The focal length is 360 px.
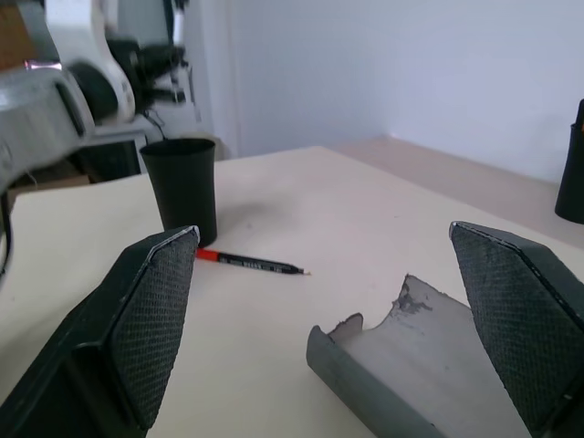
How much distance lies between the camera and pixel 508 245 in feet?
0.25

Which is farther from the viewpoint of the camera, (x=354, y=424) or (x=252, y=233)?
(x=252, y=233)

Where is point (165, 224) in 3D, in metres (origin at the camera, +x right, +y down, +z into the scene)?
(-0.141, 0.007, 0.418)

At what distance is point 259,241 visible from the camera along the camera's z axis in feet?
1.47

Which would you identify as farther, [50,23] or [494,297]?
[50,23]

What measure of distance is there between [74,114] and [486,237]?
28.3cm

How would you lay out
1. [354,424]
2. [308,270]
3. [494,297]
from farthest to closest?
[308,270]
[354,424]
[494,297]

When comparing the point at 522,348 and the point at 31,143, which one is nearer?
the point at 522,348

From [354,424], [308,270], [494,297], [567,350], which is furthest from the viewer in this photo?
[308,270]

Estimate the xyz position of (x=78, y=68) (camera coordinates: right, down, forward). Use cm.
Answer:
(-15.8, -11.3, 26.9)

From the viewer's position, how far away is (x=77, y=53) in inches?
10.68

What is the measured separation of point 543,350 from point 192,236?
3.23 inches

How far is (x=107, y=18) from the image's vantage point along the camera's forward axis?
27.9 centimetres

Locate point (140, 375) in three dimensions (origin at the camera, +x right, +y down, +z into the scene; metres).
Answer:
(-0.027, 0.028, 0.065)

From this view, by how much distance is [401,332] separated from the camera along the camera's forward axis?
300 mm

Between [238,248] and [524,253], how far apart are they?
376 millimetres

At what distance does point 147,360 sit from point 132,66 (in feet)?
0.98

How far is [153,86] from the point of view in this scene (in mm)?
329

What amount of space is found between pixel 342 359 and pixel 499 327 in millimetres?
168

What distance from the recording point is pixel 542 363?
0.211ft

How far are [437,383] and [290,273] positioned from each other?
0.17m

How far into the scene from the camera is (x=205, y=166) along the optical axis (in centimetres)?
38.2

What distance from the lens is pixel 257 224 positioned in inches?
19.14
